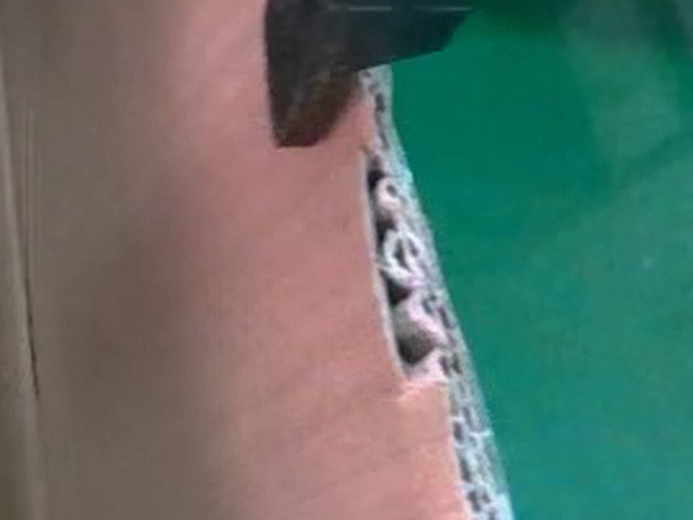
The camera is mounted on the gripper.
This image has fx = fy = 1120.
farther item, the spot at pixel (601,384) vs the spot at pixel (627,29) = The spot at pixel (627,29).
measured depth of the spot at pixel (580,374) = 1.29 meters.
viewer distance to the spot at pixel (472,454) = 0.14 meters.
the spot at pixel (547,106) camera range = 1.51 meters.
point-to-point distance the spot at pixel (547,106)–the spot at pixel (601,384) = 0.39 meters.
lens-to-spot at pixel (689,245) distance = 1.50 meters.
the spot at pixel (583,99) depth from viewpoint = 1.56 meters.
